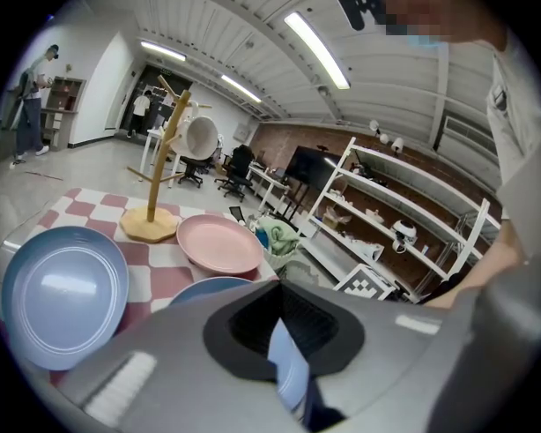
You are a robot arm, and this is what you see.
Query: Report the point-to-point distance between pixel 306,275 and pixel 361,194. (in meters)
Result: about 1.8 m
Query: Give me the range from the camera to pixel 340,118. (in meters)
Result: about 2.5 m
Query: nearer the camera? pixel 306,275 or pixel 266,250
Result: pixel 266,250
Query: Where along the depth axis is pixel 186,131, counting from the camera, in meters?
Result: about 0.2 m
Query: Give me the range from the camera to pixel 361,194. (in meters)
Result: about 2.1 m
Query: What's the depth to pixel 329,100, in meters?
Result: about 2.1 m
